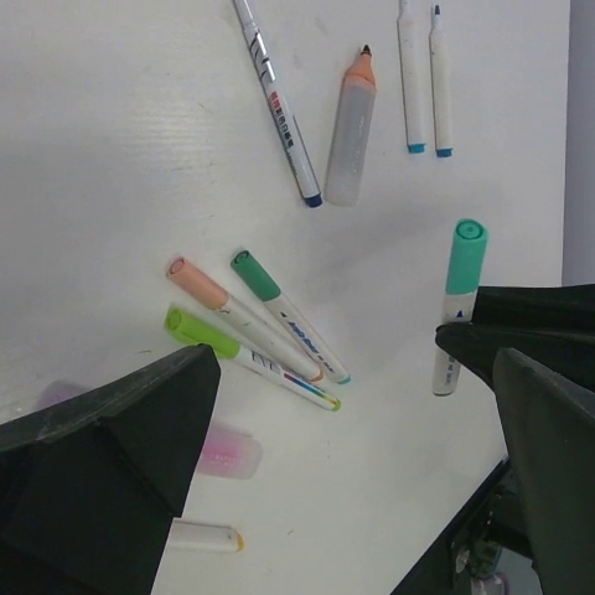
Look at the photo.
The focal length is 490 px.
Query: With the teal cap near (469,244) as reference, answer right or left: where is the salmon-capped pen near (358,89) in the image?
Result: Left.
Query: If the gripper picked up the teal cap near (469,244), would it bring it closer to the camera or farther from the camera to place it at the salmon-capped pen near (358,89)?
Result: Farther.
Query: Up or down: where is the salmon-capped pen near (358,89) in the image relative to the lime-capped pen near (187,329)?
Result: Up.
